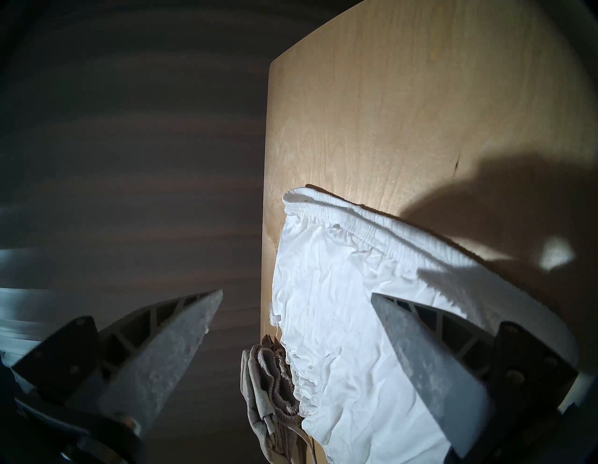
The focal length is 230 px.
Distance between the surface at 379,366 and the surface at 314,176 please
From the surface at 379,366 to the surface at 314,176 it is 7.8 in.
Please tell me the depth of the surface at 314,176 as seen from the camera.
The distance between the camera and the surface at 314,176 comes out to 10.3 in.
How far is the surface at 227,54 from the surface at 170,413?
Between the surface at 227,54 and the surface at 170,413, the distance is 94.9 in.
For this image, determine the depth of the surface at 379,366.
The distance between the lens and the surface at 379,366 is 6.5 in.
